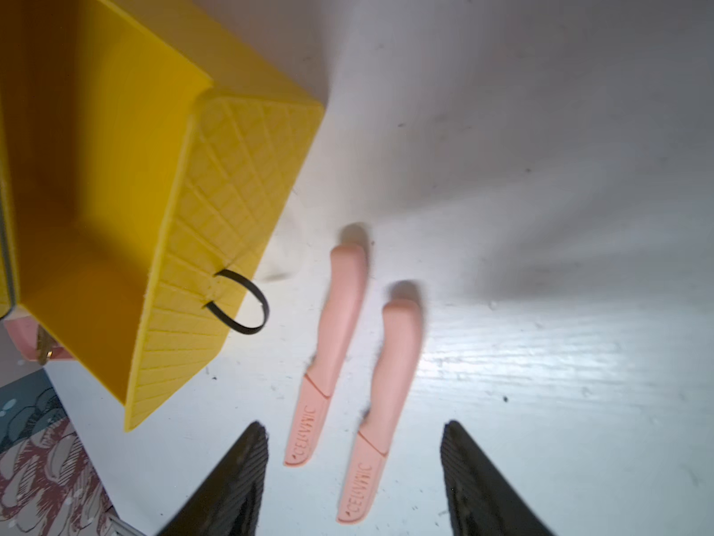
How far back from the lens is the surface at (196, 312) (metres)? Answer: 0.129 metres
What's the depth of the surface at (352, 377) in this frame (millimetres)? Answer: 166 millimetres
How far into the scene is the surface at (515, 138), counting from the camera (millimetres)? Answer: 102 millimetres
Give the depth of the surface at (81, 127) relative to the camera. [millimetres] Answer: 184 millimetres
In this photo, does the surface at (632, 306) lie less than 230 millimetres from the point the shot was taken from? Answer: yes
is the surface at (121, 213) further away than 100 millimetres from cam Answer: yes
